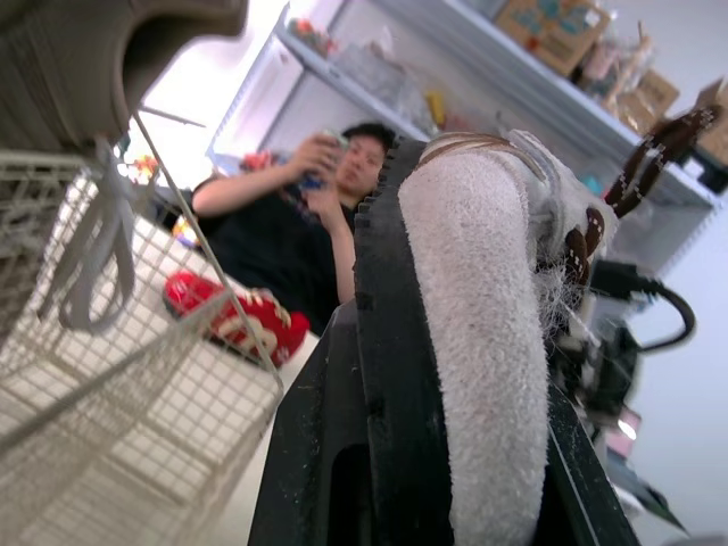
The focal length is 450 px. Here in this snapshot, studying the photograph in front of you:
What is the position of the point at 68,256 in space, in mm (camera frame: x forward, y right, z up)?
(200, -136, 6)

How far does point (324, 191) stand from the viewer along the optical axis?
3.452 ft

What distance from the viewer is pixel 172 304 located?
457 mm

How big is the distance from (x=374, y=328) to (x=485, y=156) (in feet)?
0.11

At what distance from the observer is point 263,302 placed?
493 mm

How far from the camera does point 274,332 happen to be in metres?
0.49

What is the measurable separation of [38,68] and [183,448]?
26.4 centimetres

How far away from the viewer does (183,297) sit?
45.9cm

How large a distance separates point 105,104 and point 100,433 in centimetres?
20.8

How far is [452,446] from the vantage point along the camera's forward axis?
0.06 m

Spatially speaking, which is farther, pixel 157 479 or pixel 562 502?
pixel 157 479

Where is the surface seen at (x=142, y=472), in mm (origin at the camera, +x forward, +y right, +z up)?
(289, -148, -132)

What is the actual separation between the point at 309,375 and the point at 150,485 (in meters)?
0.28

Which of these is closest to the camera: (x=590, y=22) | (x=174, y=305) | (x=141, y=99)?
(x=141, y=99)

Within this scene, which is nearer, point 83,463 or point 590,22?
point 83,463

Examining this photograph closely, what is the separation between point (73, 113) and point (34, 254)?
9.0cm

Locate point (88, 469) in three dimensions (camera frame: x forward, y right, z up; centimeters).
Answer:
(26.6, -17.0, -11.9)

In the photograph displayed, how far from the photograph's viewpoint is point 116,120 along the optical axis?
167 millimetres

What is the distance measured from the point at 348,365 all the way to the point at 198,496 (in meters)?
0.29

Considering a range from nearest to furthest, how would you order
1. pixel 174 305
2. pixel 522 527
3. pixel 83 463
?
1. pixel 522 527
2. pixel 83 463
3. pixel 174 305

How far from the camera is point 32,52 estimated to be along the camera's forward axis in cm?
14.5

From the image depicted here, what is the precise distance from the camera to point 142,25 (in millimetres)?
171

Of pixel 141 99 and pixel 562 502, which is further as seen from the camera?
pixel 141 99
